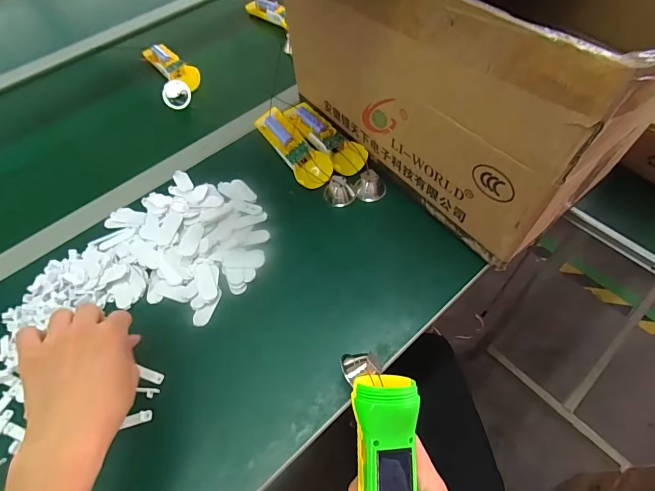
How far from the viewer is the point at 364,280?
45.4 centimetres

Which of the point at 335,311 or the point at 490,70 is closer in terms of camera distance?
the point at 490,70

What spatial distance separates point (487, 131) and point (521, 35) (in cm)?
8.3

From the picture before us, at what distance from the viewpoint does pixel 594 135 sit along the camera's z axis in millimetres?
270

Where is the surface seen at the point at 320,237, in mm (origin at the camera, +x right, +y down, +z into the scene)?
(-9, -11, 486)

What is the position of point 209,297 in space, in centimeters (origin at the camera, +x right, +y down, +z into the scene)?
(-13.8, 6.0, 43.7)

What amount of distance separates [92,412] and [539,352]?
1368 millimetres

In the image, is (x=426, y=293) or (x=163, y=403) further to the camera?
(x=426, y=293)

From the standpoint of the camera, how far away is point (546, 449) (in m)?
0.991

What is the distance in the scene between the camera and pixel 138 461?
14.06 inches

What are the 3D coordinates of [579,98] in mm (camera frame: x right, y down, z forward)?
(175, -102, 260)

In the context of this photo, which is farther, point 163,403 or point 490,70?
point 163,403

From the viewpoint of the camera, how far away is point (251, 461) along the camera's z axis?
0.348 meters

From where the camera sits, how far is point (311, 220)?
499 mm

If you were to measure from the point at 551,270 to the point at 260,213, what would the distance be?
128.5cm

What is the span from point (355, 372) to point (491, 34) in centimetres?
30.0

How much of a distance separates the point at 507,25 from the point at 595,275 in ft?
4.334

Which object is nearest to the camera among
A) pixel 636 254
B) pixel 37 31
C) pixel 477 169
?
pixel 477 169

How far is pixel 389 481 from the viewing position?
0.900 ft

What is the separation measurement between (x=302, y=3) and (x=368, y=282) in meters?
0.351

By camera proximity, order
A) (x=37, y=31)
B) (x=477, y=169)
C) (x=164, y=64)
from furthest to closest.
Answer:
(x=37, y=31) → (x=164, y=64) → (x=477, y=169)

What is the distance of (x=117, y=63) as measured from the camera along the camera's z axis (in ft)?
2.645

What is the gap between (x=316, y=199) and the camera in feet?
1.699
